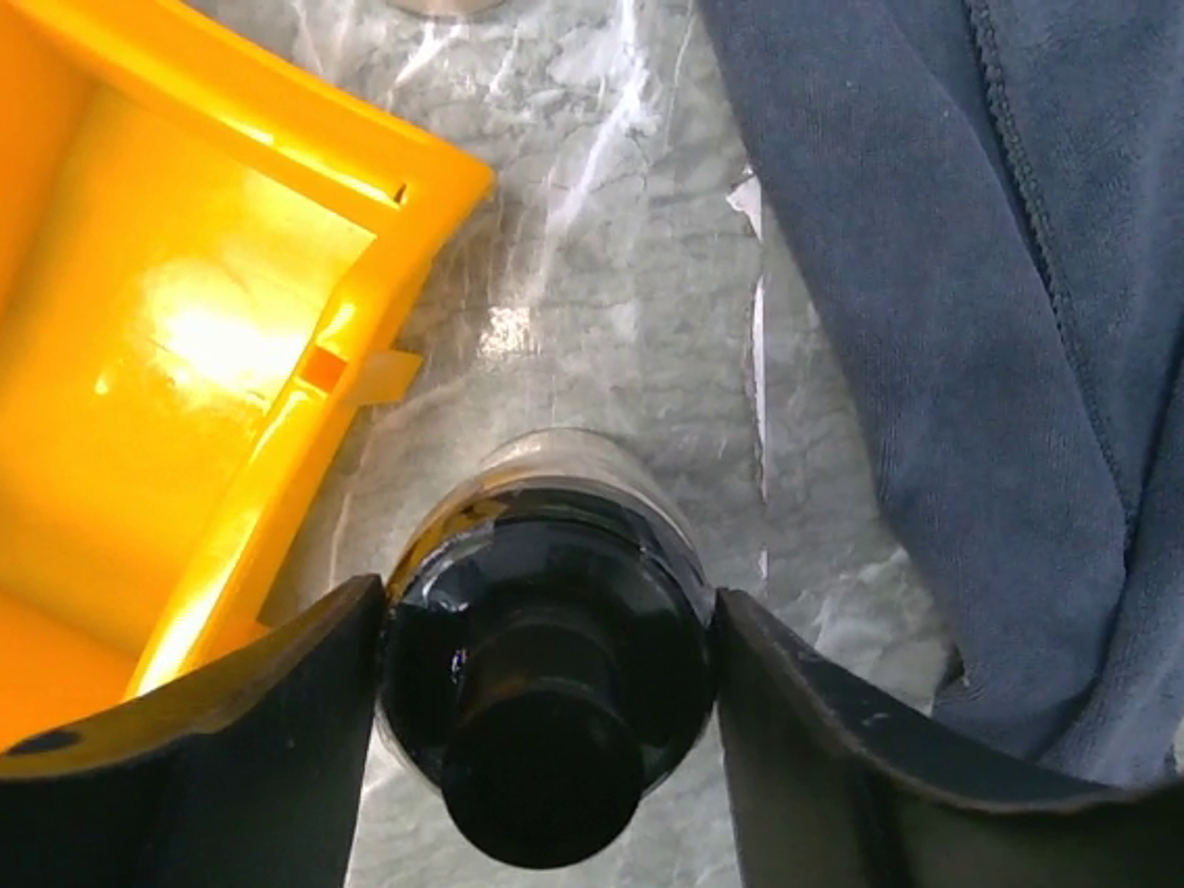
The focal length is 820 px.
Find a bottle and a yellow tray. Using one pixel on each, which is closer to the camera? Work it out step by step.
Bottle: at (551, 678), depth: about 10.2 cm
Yellow tray: at (184, 240), depth: about 22.3 cm
Compare the depths: 10.2 < 22.3
Closer to the camera: bottle
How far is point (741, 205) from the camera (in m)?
0.225
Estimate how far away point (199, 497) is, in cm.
23.4
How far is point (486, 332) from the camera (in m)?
0.230
